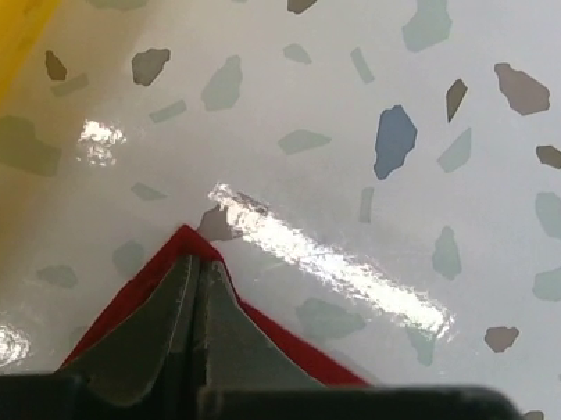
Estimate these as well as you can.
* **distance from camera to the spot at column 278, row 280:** 0.159 m.
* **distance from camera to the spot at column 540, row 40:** 0.170 m.
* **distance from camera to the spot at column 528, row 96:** 0.170 m.
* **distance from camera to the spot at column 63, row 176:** 0.145 m.
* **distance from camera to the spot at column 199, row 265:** 0.139 m.
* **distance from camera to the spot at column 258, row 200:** 0.156 m.
